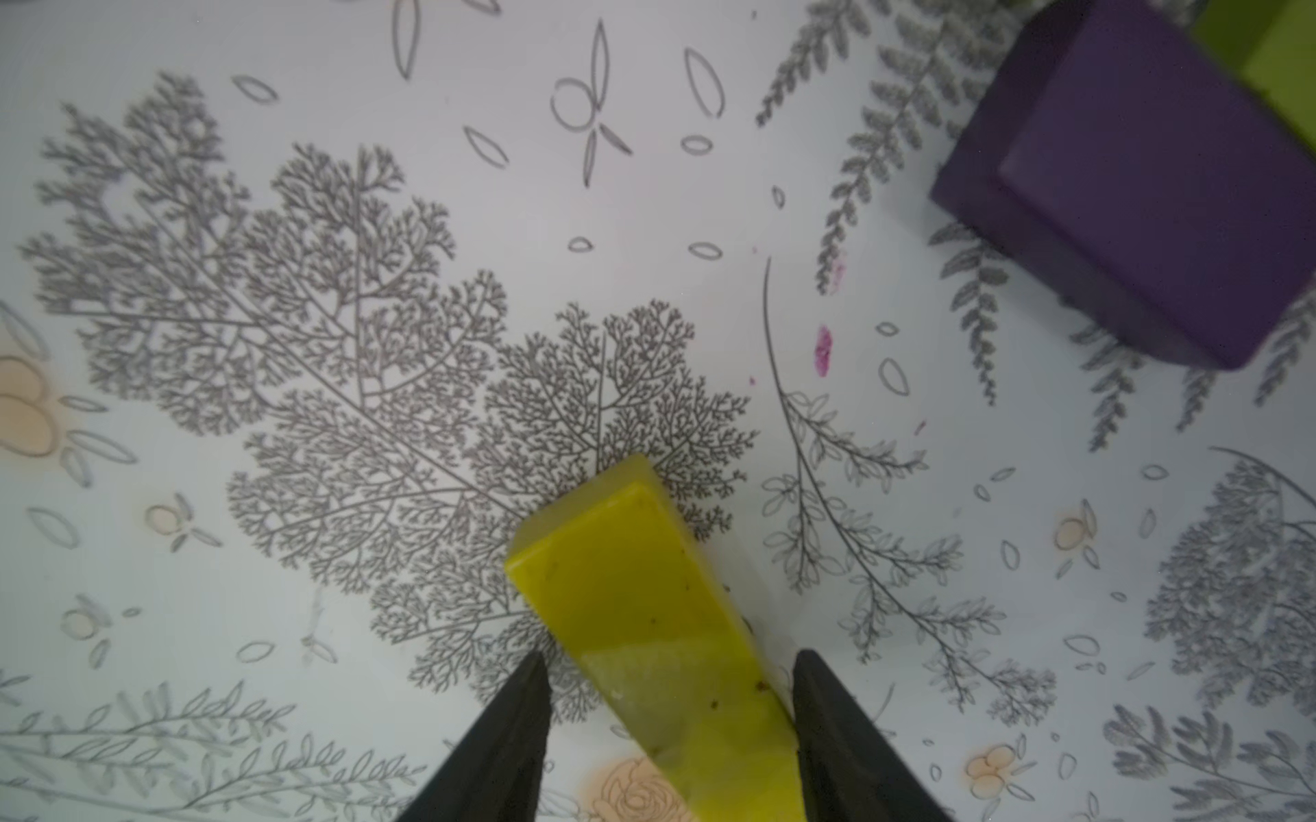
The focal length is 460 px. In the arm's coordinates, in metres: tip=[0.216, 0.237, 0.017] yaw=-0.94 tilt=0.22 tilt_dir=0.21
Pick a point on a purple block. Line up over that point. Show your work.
Purple block: at (1126, 172)
Spot straight below the gripper: (666, 677)
Gap right in the picture ≈ 0.068 m
Gap up in the picture ≈ 0.089 m
Picture right, in the arm's axes = (cos(yaw), sin(yaw)) = (cos(-0.94), sin(-0.94)) = (0.590, -0.808)
Picture up, in the arm's axes = (-sin(yaw), cos(yaw)) = (0.808, 0.590)
Move = gap right × picture right + gap up × picture up = 0.068 × (0.590, -0.808) + 0.089 × (0.808, 0.590) = (0.112, -0.002) m
New position = tip + move = (0.216, 0.237) + (0.112, -0.002) = (0.328, 0.235) m
Length of the move = √(0.112² + (-0.002)²) = 0.112 m
Lined up before moving (within 0.02 m)? 0.112 ≥ 0.02, so no
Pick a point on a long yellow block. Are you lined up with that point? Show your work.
Long yellow block: at (610, 572)
Spot straight below the gripper: (666, 677)
Gap right in the picture ≈ -0.010 m
Gap up in the picture ≈ 0.028 m
Picture right, in the arm's axes = (cos(yaw), sin(yaw)) = (cos(-0.94), sin(-0.94)) = (0.590, -0.808)
Picture up, in the arm's axes = (-sin(yaw), cos(yaw)) = (0.808, 0.590)
Move = gap right × picture right + gap up × picture up = -0.010 × (0.590, -0.808) + 0.028 × (0.808, 0.590) = (0.017, 0.025) m
New position = tip + move = (0.216, 0.237) + (0.017, 0.025) = (0.233, 0.262) m
Length of the move = √(0.017² + 0.025²) = 0.030 m
Lined up (within 0.02 m)? 0.030 ≥ 0.02, so no
